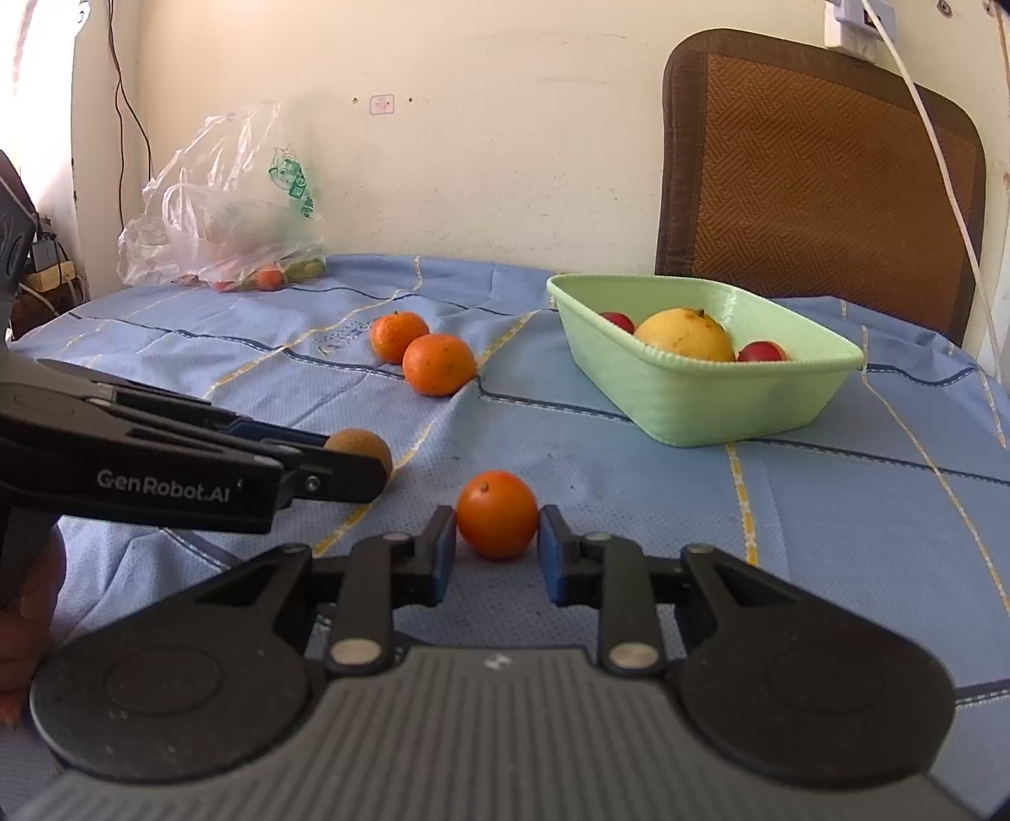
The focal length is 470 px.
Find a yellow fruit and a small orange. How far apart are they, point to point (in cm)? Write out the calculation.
Yellow fruit: at (685, 335), depth ≈ 22.2 cm
Small orange: at (497, 513), depth ≈ 13.9 cm
Difference across the image ≈ 11.7 cm
Depth difference = 22.2 - 13.9 = 8.3 cm
Straight-line distance = √(difference across the image² + depth difference²) = √(11.7² + 8.3²) = 14.3 cm
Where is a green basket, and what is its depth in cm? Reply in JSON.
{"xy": [695, 405], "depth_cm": 20.7}
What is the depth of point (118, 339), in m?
0.369
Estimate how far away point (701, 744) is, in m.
0.039
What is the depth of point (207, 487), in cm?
9.6
